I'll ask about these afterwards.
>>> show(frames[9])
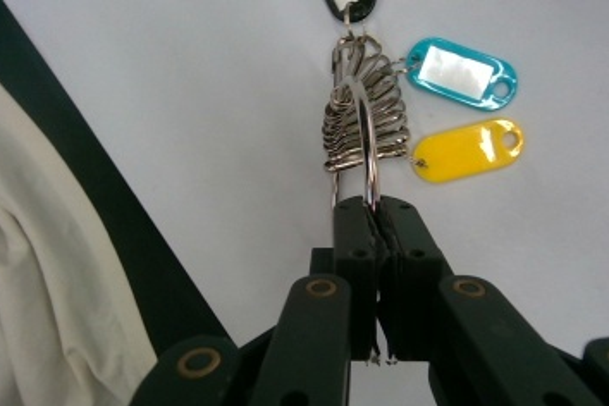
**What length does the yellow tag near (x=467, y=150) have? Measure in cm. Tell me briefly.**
4.7 centimetres or so.

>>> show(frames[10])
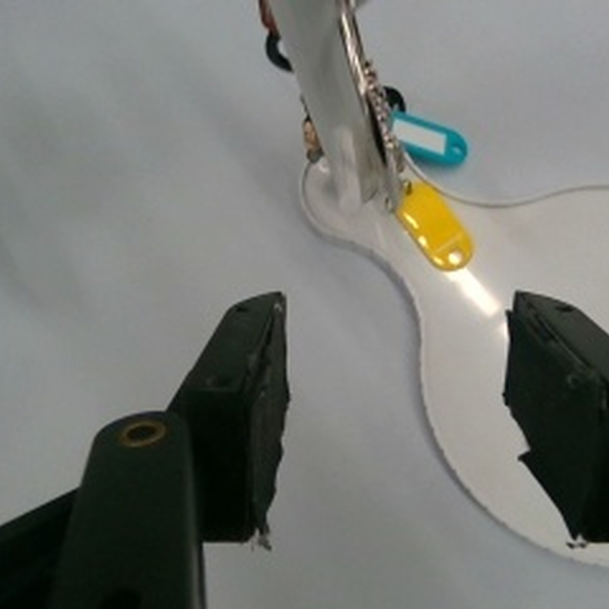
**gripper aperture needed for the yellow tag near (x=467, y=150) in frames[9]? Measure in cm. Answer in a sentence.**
I'd estimate 2.2 centimetres.

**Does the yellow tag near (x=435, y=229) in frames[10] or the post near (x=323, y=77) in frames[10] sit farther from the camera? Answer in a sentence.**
I think the yellow tag.

